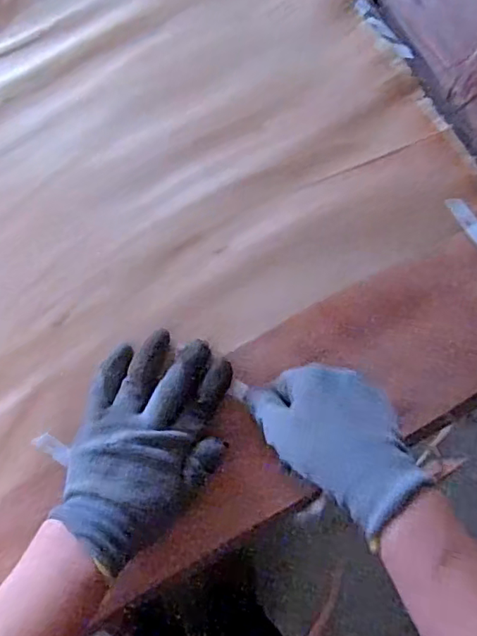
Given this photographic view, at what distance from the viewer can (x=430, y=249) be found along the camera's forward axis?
1.474 feet

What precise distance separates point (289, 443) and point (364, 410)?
0.05 metres

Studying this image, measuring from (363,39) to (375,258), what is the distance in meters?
0.19

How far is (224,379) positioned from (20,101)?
29.5cm

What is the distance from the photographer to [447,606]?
309 millimetres

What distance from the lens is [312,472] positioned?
343 mm

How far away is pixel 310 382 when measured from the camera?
14.59 inches

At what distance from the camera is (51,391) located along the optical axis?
412 millimetres

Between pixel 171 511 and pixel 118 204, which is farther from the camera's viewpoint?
pixel 118 204

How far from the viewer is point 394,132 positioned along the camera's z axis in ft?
1.48

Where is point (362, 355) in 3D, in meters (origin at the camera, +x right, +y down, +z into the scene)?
(0.096, 0.029, 0.437)

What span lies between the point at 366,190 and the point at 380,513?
0.25 m

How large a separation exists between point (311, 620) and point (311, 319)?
938 mm

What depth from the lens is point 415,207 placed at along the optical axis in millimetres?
446

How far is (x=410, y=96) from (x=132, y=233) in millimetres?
255

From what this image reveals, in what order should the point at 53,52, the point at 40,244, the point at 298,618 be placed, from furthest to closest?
the point at 298,618 → the point at 53,52 → the point at 40,244

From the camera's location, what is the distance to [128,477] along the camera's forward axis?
37.4cm

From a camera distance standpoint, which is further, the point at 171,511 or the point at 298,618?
the point at 298,618

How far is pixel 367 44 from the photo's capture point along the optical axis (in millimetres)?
471

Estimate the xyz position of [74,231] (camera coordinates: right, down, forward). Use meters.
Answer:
(-0.132, -0.070, 0.425)

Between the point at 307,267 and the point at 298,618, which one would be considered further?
the point at 298,618

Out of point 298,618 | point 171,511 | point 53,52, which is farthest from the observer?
point 298,618

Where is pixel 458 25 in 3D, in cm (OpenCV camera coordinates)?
(44.0, -59.2, 112.9)
